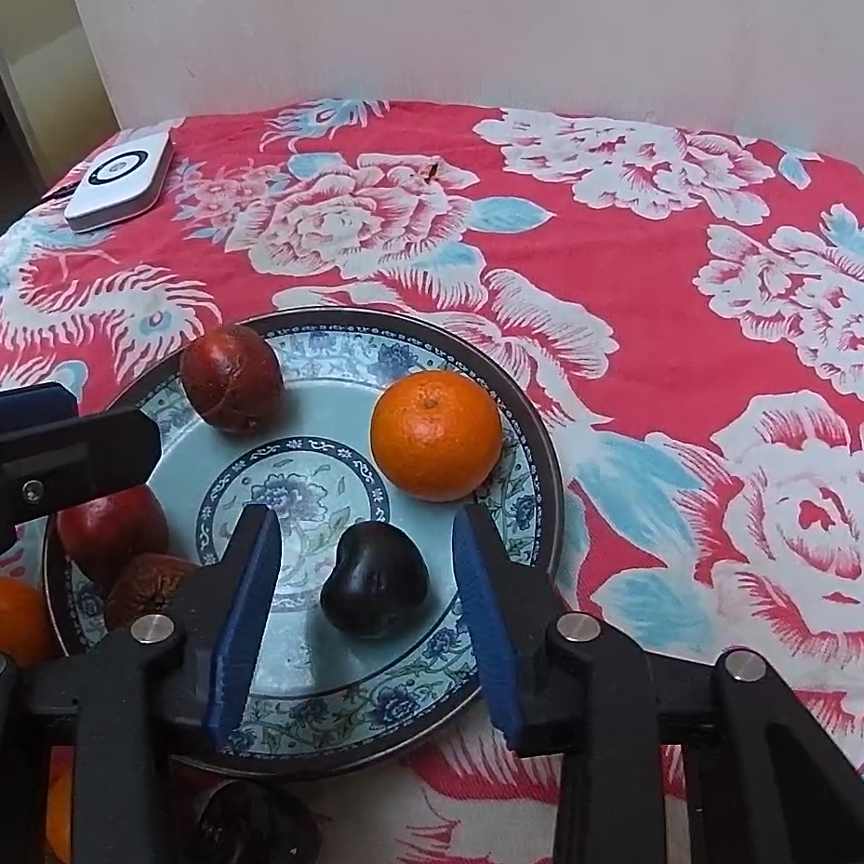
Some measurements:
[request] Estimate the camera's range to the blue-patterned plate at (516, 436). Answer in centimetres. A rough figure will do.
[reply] 16
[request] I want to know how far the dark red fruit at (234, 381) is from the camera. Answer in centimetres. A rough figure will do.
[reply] 16
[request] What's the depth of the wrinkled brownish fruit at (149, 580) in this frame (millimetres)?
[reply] 119
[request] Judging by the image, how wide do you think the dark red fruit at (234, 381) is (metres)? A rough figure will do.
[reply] 0.03
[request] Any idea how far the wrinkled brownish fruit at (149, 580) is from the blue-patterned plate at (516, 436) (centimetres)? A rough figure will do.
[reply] 10
